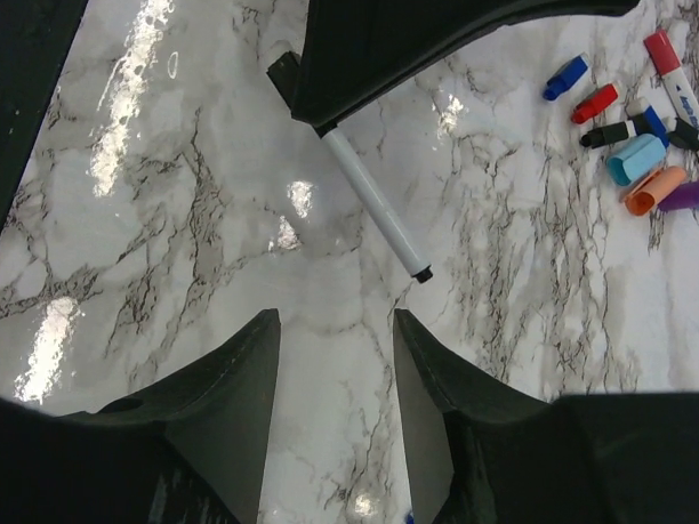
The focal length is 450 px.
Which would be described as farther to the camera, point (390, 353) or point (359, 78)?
point (390, 353)

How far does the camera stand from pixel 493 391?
0.264 ft

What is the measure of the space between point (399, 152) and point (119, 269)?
0.522 ft

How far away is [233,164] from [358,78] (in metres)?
0.093

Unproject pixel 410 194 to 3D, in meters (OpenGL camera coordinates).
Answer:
(0.035, 0.039, -0.259)

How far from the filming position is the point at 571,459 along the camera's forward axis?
0.114 feet

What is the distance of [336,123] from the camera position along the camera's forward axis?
0.583 ft

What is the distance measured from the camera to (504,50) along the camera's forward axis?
28.5 centimetres

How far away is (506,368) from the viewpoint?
0.908 ft

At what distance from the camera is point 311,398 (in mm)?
236

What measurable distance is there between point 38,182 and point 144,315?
0.075 metres

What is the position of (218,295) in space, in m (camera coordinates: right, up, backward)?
(-0.065, -0.016, -0.223)

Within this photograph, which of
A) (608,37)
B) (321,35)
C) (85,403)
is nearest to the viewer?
(321,35)

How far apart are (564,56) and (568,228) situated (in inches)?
4.65

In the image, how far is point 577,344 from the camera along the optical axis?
0.296m

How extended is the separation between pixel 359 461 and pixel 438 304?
98 millimetres

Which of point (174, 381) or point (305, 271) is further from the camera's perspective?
point (305, 271)

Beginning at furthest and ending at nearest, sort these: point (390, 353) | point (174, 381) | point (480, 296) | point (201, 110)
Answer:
point (480, 296) → point (390, 353) → point (201, 110) → point (174, 381)

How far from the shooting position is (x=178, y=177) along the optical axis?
21.9 centimetres

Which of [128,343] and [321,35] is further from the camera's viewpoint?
[128,343]

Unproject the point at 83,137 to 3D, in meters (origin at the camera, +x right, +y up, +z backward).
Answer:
(-0.123, 0.057, -0.206)

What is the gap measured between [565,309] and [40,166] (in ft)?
1.003

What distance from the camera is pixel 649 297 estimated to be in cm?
31.9
